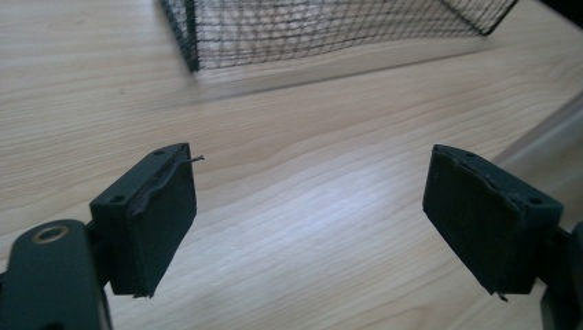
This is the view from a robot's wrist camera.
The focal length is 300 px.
lens-to-spot at pixel (502, 101) distance:
29.6 cm
the spot at pixel (367, 37) z distance from camera:
31.5 cm
nearer to lens (the spot at pixel (231, 50) / the spot at pixel (402, 282)):
The spot at pixel (402, 282)
distance from the spot at pixel (402, 282) to the spot at pixel (231, 50):
22.3 cm
